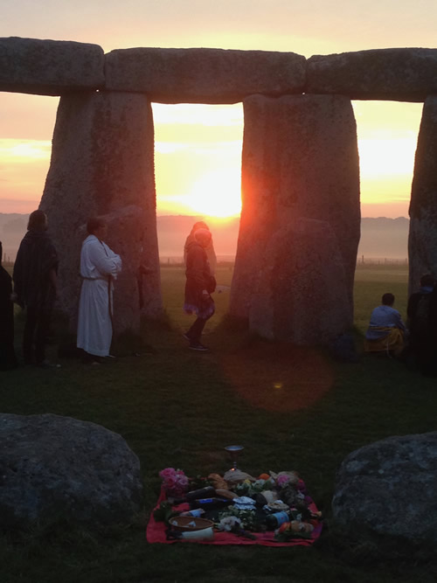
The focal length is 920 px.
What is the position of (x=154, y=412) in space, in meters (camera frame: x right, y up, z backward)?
(-0.63, -1.18, -9.03)

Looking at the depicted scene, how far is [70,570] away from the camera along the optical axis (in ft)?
16.2

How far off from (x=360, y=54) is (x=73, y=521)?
449 inches

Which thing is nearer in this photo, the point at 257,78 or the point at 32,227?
the point at 32,227

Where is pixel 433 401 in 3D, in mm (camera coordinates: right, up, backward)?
(2321, -1186, -9961)

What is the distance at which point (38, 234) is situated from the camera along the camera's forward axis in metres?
11.4

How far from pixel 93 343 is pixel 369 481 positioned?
689 centimetres

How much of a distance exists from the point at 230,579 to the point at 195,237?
8.45 metres

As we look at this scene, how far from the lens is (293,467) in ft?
23.3

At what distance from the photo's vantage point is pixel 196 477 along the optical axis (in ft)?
21.3

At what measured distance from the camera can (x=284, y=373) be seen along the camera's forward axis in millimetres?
11336

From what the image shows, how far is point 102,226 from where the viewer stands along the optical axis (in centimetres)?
1165

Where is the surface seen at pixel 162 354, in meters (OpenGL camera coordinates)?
(-0.77, -0.86, -12.60)

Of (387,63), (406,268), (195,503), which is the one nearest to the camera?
(195,503)

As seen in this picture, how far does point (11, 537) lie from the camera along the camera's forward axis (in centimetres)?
534

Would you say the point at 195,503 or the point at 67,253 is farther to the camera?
the point at 67,253

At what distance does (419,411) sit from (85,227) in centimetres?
570

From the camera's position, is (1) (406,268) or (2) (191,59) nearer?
(2) (191,59)

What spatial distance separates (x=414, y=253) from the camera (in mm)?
14859

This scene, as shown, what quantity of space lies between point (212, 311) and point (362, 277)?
25.7 meters

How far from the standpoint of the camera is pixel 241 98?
1538 cm

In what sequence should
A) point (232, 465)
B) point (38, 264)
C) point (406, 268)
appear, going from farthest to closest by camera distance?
point (406, 268) → point (38, 264) → point (232, 465)

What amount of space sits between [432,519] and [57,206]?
11.3 meters
